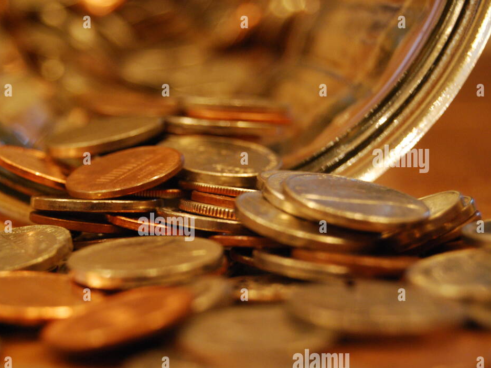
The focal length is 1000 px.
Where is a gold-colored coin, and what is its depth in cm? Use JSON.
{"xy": [373, 308], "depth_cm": 12.2}
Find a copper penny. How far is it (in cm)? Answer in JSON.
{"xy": [423, 363], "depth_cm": 11.6}
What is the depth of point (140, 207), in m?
0.161
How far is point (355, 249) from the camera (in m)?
0.141
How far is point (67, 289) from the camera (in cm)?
14.1
